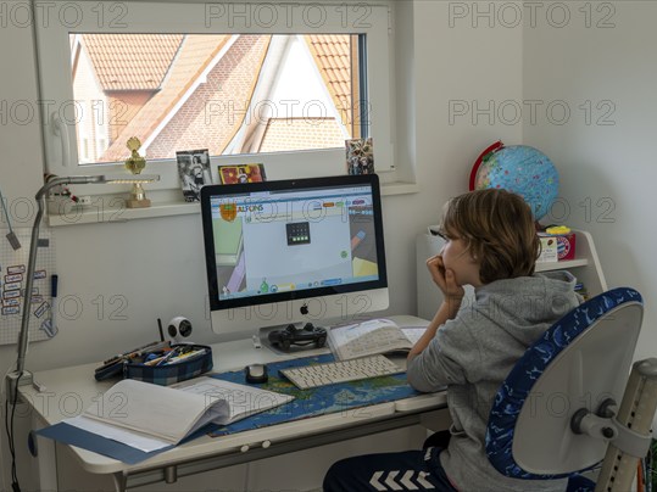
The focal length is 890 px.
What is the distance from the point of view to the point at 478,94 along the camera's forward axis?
3016 mm

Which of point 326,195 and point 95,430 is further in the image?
point 326,195

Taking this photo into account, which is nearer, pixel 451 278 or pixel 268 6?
pixel 451 278

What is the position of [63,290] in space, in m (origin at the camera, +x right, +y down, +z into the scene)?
(-0.73, 0.12, 2.45)

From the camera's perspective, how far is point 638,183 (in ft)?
8.92

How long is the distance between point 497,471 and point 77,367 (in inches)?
47.2

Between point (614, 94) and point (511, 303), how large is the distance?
1.20 m

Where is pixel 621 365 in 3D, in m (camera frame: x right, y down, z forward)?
(0.59, 0.24, 1.80)

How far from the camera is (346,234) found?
2.55 meters

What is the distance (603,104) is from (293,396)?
56.7 inches

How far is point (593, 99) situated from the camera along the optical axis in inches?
112

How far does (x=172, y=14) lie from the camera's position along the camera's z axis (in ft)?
8.58

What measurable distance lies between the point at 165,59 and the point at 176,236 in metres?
0.54

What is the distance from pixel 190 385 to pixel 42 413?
352 millimetres

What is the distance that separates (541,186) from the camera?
2.77 m

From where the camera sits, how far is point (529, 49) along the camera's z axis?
3058 millimetres

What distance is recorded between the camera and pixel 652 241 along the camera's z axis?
2690 mm

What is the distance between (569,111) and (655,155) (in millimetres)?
375

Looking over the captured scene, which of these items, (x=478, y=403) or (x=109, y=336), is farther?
(x=109, y=336)

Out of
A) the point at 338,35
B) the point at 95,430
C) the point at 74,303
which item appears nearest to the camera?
the point at 95,430

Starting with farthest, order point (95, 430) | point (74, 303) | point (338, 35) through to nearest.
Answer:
point (338, 35) → point (74, 303) → point (95, 430)

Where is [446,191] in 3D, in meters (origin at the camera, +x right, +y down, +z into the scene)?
(0.40, -0.18, 3.01)

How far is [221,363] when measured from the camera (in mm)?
2380
